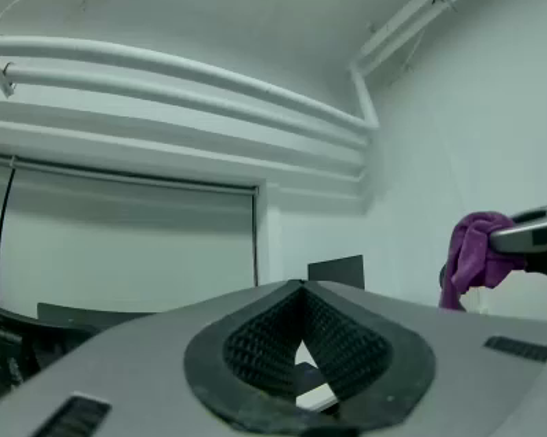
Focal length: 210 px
Query: Pixel 277,80 is how far from the camera? Measure in feet. Return JSON.
Result: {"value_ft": 5}
Query: Camera-to-pixel 246,67 range? Measure in feet. Return JSON.
Result: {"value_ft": 5}
Query: So how far away from us is pixel 464,191 in this picture? Measure in feet. Return JSON.
Result: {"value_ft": 4}
Query: How far apart, point to point, are the cloth at pixel 472,250 and pixel 114,144? Measure in feet. Return JSON.
Result: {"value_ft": 5}
Query: Let me know the depth of pixel 121,222. Measure in feet. Return JSON.
Result: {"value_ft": 4}
